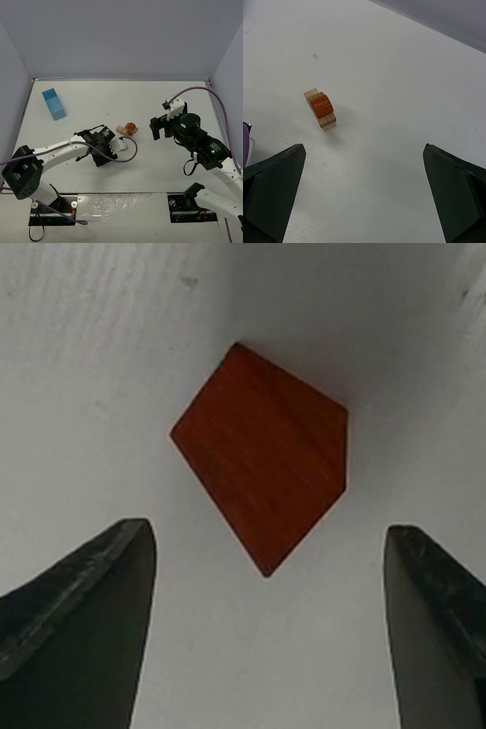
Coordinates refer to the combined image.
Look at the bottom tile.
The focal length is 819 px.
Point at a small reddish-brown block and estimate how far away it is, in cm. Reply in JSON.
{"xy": [261, 452], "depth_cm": 15.9}
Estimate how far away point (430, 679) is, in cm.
10.3
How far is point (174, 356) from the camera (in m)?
0.171
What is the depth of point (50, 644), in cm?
9.2
